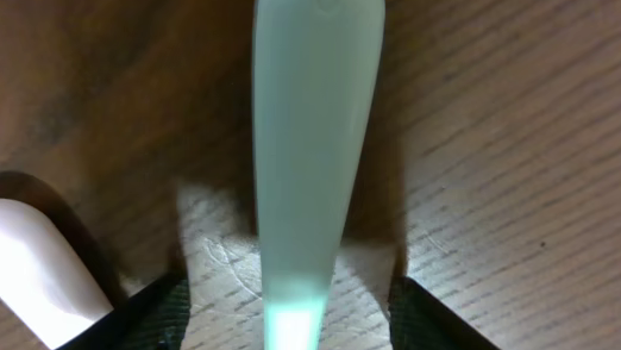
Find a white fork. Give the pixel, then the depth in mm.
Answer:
(29, 267), 84 mm

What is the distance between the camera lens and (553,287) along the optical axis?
0.339 ft

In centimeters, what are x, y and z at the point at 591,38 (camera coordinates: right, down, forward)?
(5.4, -2.6, 7.7)

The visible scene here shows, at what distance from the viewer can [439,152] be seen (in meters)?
0.085

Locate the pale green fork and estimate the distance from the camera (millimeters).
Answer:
[318, 130], 76 millimeters

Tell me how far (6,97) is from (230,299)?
6.8cm

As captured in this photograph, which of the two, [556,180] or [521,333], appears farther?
[521,333]

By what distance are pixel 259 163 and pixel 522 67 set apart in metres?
0.056

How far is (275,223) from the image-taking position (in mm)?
85

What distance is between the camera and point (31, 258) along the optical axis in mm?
83

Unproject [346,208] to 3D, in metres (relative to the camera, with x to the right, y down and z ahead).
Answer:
(0.008, 0.008, 0.088)

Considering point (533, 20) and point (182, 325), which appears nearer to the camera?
point (533, 20)

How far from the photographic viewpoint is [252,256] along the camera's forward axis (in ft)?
0.307

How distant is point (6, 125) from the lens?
0.076m

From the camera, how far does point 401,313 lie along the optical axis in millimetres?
91

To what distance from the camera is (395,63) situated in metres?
0.076

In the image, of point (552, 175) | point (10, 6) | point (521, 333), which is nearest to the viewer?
point (10, 6)

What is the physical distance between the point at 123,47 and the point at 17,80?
23 millimetres

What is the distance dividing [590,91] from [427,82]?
0.034 metres
